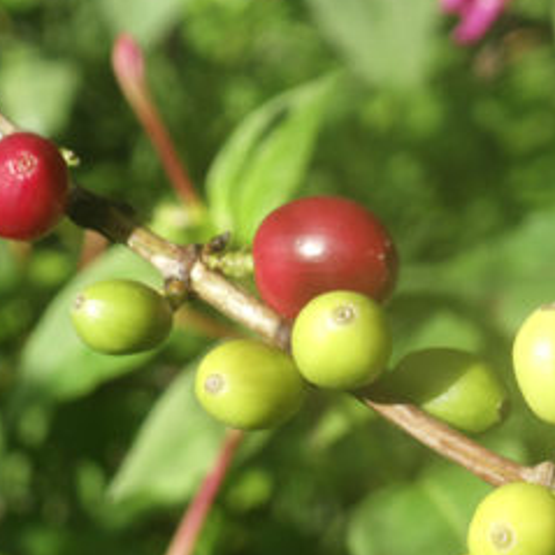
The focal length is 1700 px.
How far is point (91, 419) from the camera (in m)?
0.31
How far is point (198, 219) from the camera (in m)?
0.24
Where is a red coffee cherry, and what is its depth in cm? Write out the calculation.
Pixel: (321, 254)
Edges: (254, 258), (393, 247)
Size in pixels = √((393 - 254)² + (258 - 247)²) = 139 px
Real size ≈ 1.4 cm
Depth = focal length · real size / size in pixels = 1700 · 1.4 / 139 = 17.1 cm
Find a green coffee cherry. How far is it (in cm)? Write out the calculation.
Pixel: (449, 388)
Edges: (391, 370), (507, 407)
Size in pixels = √((507 - 391)² + (407 - 370)²) = 122 px
Real size ≈ 1.3 cm
Depth = focal length · real size / size in pixels = 1700 · 1.3 / 122 = 18.1 cm
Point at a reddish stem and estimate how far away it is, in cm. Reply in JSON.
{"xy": [189, 535], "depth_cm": 22.8}
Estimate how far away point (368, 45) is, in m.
0.34
